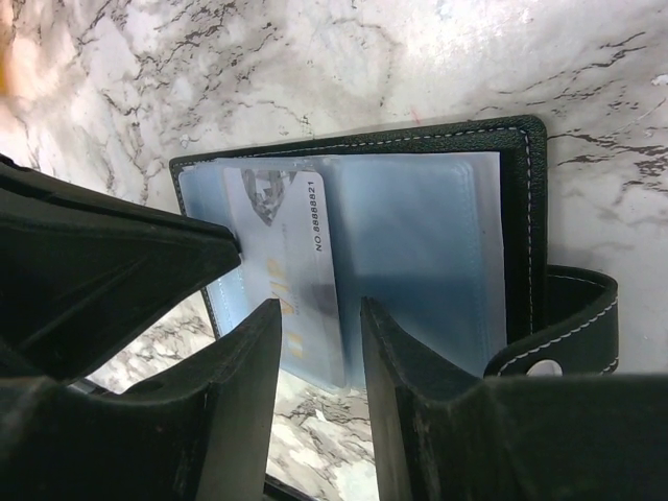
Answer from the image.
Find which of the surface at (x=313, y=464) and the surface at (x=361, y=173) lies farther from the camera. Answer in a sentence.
Seen from the camera, of the surface at (x=313, y=464) and the surface at (x=361, y=173) the further one is the surface at (x=313, y=464).

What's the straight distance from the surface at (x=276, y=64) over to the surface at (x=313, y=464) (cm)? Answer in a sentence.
From the surface at (x=276, y=64) to the surface at (x=313, y=464) it is 20.7 cm.

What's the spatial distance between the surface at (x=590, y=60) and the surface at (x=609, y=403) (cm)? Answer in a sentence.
The surface at (x=590, y=60) and the surface at (x=609, y=403) sit about 8.6 cm from each other.

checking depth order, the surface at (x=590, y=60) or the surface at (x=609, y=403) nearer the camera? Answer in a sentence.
The nearer to the camera, of the surface at (x=590, y=60) and the surface at (x=609, y=403), is the surface at (x=609, y=403).

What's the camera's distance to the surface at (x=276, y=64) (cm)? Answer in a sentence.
The surface at (x=276, y=64) has a depth from the camera of 13.9 cm.

